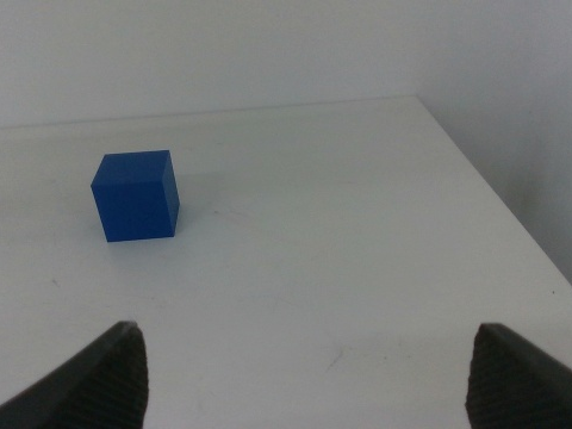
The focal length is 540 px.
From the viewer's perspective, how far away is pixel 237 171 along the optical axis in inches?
19.80

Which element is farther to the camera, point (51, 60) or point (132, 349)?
point (51, 60)

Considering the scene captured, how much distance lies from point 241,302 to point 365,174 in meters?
0.19

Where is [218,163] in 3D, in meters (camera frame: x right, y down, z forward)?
(-0.065, -0.049, 0.517)

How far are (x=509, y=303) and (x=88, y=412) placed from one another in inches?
11.95

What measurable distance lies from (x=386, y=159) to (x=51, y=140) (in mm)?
358

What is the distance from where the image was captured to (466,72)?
25.02 inches

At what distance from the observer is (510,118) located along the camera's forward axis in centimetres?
67.3

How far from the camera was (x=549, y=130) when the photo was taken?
61.4 cm

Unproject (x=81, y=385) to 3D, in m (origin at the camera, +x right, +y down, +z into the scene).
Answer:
(-0.033, 0.028, 0.086)

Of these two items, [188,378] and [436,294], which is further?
[436,294]

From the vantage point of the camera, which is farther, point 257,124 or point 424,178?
point 257,124

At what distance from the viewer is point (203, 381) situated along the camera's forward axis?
0.29m

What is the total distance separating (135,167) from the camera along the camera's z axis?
0.41 m

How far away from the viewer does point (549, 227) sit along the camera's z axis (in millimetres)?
635

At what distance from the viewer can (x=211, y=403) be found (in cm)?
28.2

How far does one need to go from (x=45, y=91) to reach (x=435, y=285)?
477mm
